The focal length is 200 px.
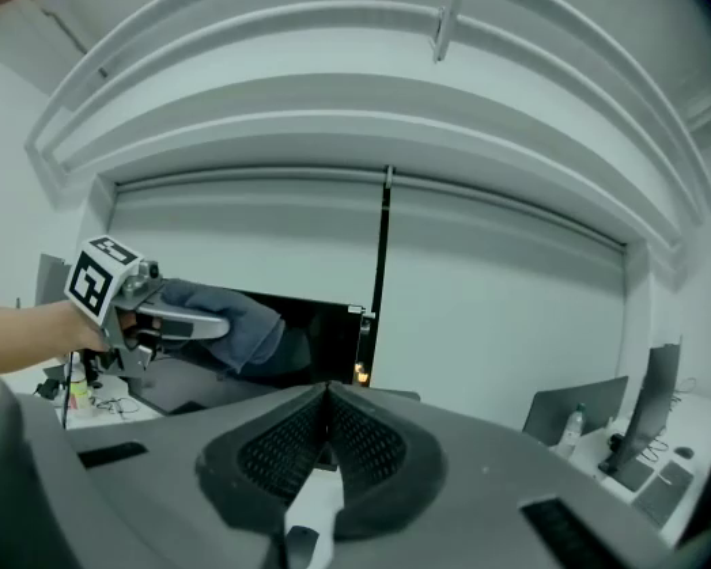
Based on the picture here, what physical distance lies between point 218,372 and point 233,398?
6.1 cm

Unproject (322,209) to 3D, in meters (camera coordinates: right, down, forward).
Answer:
(-0.130, -0.308, 0.808)

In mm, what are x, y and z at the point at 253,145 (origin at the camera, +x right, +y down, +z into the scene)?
(-395, -557, 664)

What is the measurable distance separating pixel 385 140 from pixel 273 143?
42.1 cm

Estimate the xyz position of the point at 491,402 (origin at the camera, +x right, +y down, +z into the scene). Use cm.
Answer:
(59.7, 50.7, 75.1)

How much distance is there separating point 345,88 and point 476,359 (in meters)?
1.162

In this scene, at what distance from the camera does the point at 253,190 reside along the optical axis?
2.657 feet

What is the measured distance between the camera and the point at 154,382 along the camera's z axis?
336 millimetres

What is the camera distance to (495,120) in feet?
2.020

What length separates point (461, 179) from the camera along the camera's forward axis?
78.5 centimetres

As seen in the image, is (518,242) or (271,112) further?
(518,242)

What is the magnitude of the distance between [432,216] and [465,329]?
0.473 metres

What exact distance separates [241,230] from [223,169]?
1.130 ft

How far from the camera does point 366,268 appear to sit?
0.791m

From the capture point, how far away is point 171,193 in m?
0.804

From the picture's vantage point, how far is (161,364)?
0.338 meters

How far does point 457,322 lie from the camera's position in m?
0.778

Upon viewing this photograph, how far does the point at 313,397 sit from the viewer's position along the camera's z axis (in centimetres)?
9.5

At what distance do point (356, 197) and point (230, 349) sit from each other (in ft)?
2.503

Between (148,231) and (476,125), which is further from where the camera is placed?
(148,231)
